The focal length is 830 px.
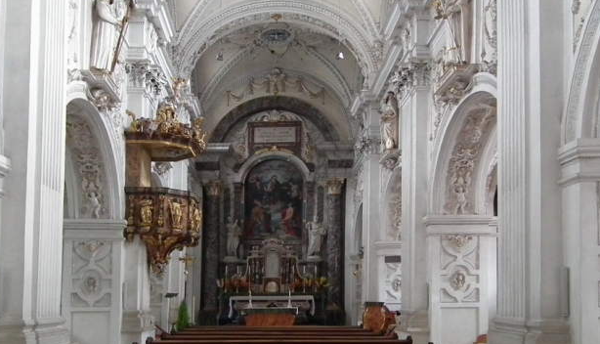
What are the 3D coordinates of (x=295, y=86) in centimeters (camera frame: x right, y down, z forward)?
(-14, -270, 2630)

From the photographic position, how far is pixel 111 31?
11.5 m

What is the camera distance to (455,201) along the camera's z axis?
13215 millimetres

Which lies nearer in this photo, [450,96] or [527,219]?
[527,219]

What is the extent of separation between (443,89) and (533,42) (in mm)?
3201

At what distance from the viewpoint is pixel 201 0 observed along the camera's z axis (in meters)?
19.2

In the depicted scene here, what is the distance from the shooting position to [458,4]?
36.5 feet

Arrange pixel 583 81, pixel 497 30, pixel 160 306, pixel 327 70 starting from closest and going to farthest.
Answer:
pixel 583 81, pixel 497 30, pixel 160 306, pixel 327 70

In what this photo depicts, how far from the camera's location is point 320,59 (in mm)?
24437

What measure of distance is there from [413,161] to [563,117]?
20.0 feet

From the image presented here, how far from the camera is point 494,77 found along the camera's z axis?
31.9 ft

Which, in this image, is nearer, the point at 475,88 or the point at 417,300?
the point at 475,88

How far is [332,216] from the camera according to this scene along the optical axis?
85.5 feet

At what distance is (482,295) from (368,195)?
7.15 meters

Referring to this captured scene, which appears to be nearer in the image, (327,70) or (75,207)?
(75,207)

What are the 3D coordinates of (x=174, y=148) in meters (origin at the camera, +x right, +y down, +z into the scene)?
(-2.03, -0.39, 13.43)

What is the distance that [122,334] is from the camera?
43.1 feet

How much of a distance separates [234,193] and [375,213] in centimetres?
854

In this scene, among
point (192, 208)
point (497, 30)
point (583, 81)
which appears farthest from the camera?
point (192, 208)

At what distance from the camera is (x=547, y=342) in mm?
7494

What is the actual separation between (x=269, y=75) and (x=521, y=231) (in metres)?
18.2

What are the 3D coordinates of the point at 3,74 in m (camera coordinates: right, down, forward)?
(-2.75, -0.90, 7.69)

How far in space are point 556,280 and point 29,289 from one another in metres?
4.87
